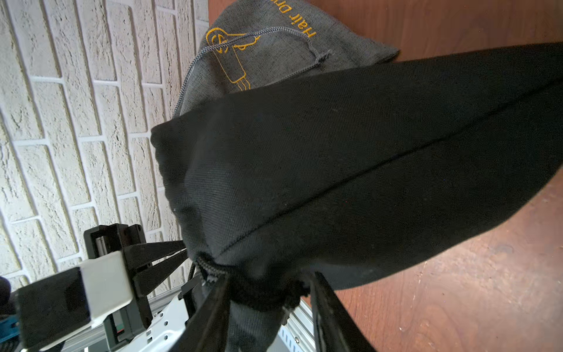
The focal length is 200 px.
Prompt: Which is closest to the camera between the point at (194, 78) and the point at (108, 31)?
[1] the point at (194, 78)
[2] the point at (108, 31)
Response: [1] the point at (194, 78)

Prompt: How much distance separates the camera from the point at (103, 198)?
[1] 49.7 cm
[2] 190.7 cm
[3] 97.4 cm
Response: [1] 49.7 cm

Prompt: Give the depth of the point at (120, 201) relative to the camera.
[1] 28.8 cm
[2] 52.0 cm
Response: [2] 52.0 cm

